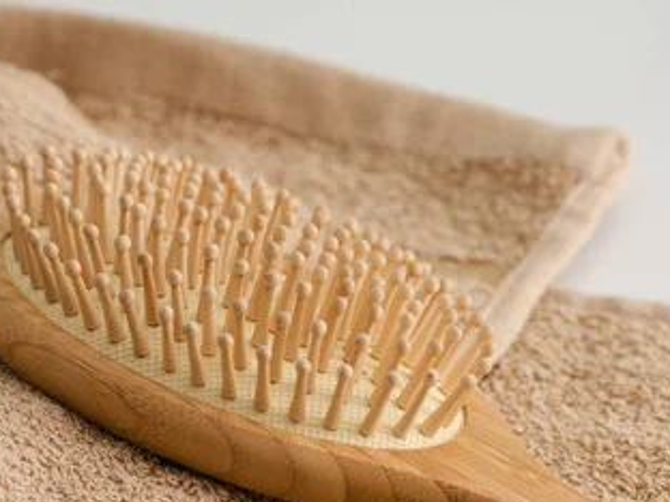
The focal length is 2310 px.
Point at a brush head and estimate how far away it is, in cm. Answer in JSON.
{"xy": [243, 299], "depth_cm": 46.1}
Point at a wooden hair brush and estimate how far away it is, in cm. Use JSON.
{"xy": [387, 423], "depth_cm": 46.3}
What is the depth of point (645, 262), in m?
0.592
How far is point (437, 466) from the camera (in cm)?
45.7
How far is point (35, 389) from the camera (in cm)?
47.9
